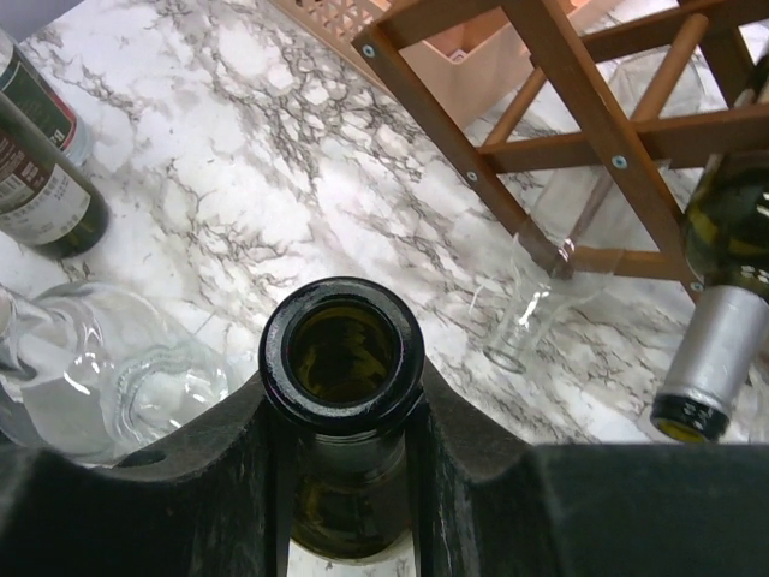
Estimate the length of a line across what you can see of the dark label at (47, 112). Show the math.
Actual size ≈ 7.4 cm
Opposite edges: (7, 67), (71, 140)
Size in the image = √((71 − 7)² + (140 − 67)²) = 97 px
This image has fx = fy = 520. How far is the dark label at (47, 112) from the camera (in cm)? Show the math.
Depth = focal length × actual size / size in the image = 520 × 7.4 / 97 = 39.7 cm
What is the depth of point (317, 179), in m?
0.454
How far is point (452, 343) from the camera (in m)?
0.392
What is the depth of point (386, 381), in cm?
9.1
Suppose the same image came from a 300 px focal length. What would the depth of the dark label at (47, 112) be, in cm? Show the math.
Depth = focal length × actual size / size in the image = 300 × 7.4 / 97 = 22.9 cm
